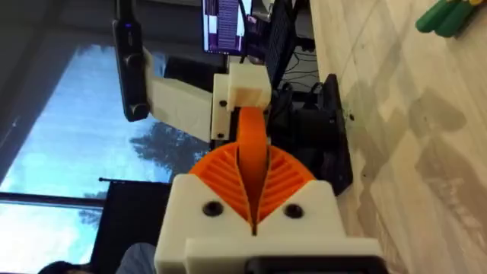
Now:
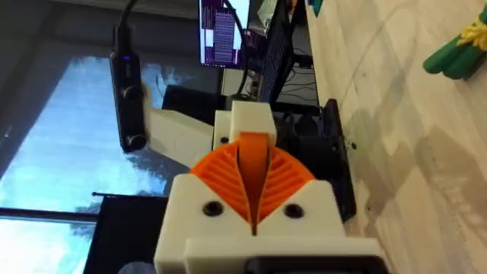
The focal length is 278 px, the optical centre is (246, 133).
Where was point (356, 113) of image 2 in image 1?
[354, 86]
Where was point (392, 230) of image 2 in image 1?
[385, 193]
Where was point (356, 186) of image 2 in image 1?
[353, 155]
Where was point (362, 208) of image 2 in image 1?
[358, 176]
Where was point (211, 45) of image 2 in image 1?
[214, 31]
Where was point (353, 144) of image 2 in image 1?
[351, 115]
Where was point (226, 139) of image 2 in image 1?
[224, 102]
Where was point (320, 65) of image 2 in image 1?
[322, 43]
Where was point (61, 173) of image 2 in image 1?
[68, 160]
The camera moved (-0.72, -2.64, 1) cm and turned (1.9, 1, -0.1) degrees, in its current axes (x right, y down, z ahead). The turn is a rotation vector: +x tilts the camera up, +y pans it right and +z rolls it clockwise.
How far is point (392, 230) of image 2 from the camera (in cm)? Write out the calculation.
Match in image 1: (385, 193)
Lens distortion: small
With the camera's turn undone = (385, 193) rotated by (-1.9, -1, 0.1) degrees = (380, 202)
Disparity in y = 202 - 230 = -28 px
Pixels from centre = 202 - 133 = 69 px
Depth = (focal length * move down - pixels from centre * move ahead) / disparity = (278 * (-2.64) - 69 * 1) / (-28) = (-733.92 - 69) / (-28) = -802.92 / (-28) = 28.7 cm
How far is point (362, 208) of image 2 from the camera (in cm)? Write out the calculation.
Match in image 1: (358, 176)
Lens distortion: small
With the camera's turn undone = (358, 176) rotated by (-1.9, -1, 0.1) degrees = (353, 185)
Disparity in y = 185 - 208 = -23 px
Pixels from centre = 185 - 133 = 52 px
Depth = (focal length * move down - pixels from centre * move ahead) / disparity = (278 * (-2.64) - 52 * 1) / (-23) = (-733.92 - 52) / (-23) = -785.92 / (-23) = 34.2 cm
